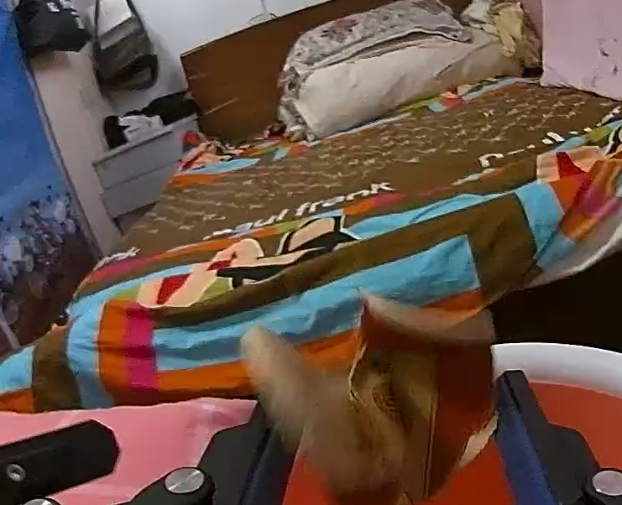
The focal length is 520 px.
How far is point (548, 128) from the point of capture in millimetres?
981

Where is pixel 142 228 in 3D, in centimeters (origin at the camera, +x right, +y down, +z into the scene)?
(-46.3, -6.4, 136.2)

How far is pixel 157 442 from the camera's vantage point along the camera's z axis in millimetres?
307

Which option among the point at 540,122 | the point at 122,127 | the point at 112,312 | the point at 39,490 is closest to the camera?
the point at 39,490

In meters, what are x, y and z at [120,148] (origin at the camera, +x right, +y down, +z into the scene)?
(-0.844, -0.444, 2.128)

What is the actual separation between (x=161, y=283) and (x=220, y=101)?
1.834 m

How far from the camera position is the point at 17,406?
59.6 centimetres

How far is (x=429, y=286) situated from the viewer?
1.793 ft

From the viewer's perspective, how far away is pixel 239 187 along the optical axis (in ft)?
5.008

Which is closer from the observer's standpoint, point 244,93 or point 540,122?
point 540,122

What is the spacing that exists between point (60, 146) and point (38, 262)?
63.6 centimetres

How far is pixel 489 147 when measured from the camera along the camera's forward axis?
1.008 m

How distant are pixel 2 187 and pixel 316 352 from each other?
1.313 metres

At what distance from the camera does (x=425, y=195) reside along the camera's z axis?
82.9 cm

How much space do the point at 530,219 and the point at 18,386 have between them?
0.685m

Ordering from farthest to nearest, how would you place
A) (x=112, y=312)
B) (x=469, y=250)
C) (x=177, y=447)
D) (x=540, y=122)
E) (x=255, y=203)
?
(x=255, y=203)
(x=540, y=122)
(x=112, y=312)
(x=469, y=250)
(x=177, y=447)

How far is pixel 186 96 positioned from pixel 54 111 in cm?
68.2

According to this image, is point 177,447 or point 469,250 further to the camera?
point 469,250

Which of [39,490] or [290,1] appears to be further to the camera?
[290,1]

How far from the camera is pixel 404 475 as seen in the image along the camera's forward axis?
9.1cm

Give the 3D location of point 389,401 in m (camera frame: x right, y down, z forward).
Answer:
(0.014, 0.028, 0.092)

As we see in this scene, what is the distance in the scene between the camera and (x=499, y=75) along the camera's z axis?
1794 millimetres

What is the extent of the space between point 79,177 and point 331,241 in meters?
1.608
